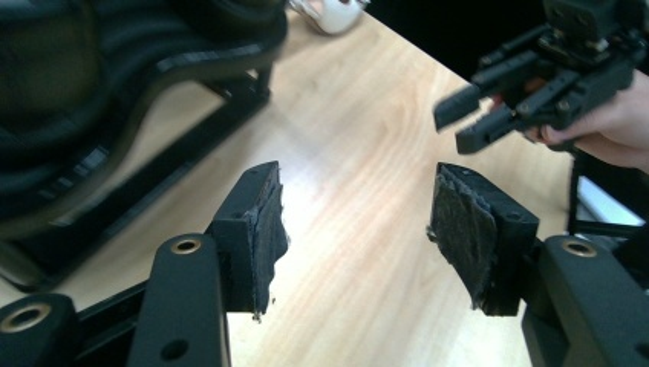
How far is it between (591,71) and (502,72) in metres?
0.05

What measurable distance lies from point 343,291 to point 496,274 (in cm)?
21.5

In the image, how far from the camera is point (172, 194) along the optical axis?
279 mm

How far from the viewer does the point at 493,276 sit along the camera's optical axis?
75mm

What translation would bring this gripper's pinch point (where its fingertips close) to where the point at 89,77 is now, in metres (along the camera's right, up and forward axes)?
(-0.113, 0.053, 0.032)

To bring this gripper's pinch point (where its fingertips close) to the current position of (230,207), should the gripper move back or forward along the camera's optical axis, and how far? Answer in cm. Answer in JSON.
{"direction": "back", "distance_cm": 3.5}

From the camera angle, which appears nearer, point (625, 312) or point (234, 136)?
point (625, 312)

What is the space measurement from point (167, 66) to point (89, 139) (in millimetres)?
69

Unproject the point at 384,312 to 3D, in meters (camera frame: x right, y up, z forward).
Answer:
(0.052, -0.110, 0.278)

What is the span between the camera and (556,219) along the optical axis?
0.41 metres

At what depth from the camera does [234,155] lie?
1.044 ft

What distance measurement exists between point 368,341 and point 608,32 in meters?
0.28

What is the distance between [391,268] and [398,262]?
1.1 cm

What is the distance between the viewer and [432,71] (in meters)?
0.51

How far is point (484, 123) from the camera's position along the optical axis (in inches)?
8.93

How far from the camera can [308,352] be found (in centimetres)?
24.4

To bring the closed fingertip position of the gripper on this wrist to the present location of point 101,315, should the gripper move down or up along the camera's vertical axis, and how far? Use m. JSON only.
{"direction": "down", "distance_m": 0.018}

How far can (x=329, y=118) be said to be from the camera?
38.4cm

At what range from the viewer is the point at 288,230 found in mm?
293

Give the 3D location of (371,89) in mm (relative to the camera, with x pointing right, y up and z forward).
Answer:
(64, 123, 437)

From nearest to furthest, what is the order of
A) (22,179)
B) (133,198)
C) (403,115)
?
(22,179)
(133,198)
(403,115)

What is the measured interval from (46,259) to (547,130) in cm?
36.3

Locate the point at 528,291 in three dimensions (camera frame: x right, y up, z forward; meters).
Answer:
(0.045, -0.024, 0.071)

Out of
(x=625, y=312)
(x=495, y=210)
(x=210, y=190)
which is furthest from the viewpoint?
(x=210, y=190)

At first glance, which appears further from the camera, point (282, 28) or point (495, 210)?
point (282, 28)

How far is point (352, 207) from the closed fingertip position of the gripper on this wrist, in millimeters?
216
